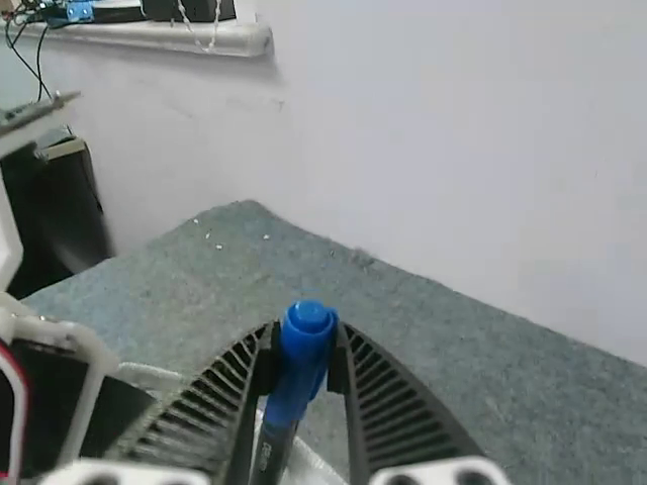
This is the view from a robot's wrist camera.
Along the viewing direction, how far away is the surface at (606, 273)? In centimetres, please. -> 40.2 cm
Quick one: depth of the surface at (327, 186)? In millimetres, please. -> 598 mm
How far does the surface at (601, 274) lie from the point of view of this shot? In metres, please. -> 0.406 m
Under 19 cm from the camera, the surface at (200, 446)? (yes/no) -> yes
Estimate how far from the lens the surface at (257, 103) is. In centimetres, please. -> 62.9 cm
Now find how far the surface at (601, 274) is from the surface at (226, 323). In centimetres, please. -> 37.1 cm
